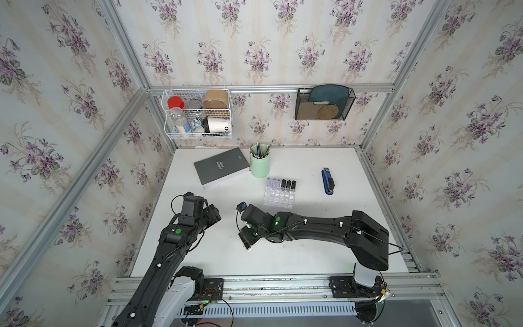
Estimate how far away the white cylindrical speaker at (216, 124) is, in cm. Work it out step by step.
Edges: (202, 124), (230, 124)
Real size ≈ 12.6 cm
Apparent size = 230 - 202 = 28 px
Focal length ≈ 200 px
Depth = focal length · real size / apparent size = 200 · 12.6 / 28 = 90.0 cm
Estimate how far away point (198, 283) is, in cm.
65.5
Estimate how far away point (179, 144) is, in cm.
124.9
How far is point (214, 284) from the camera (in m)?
0.751
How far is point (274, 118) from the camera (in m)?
1.136
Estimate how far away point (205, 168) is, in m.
1.074
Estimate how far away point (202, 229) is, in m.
0.649
